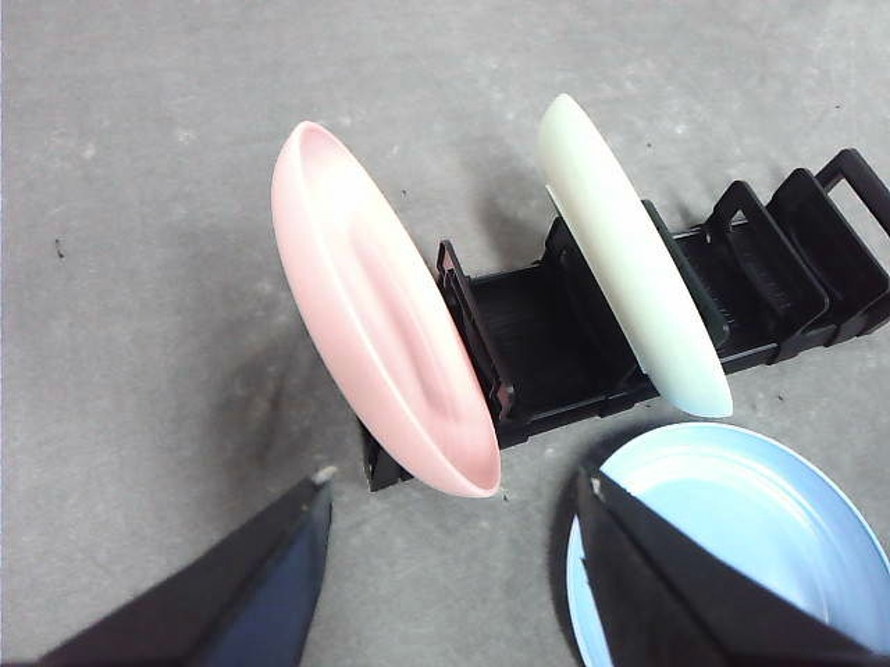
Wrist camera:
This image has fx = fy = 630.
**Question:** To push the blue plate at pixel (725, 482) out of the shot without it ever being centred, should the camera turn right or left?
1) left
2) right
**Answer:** 1)

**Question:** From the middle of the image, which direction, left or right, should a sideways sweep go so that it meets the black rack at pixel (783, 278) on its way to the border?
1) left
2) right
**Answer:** 2)

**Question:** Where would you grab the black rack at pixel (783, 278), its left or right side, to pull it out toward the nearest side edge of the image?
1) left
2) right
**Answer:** 2)

